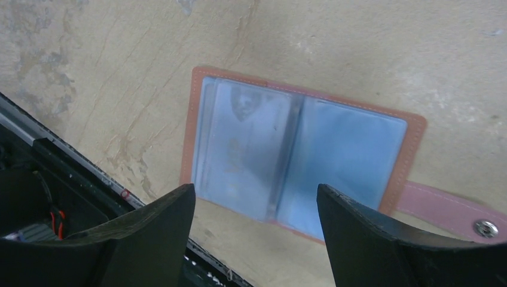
To look directly at the holder seen at (353,150), should a person facing the camera head-on turn right or left? Return JSON.
Answer: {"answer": "left"}
Would tapping the snap stud seen at (485,227) from the left move it closer to the middle of the image? Return JSON.
Answer: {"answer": "no"}
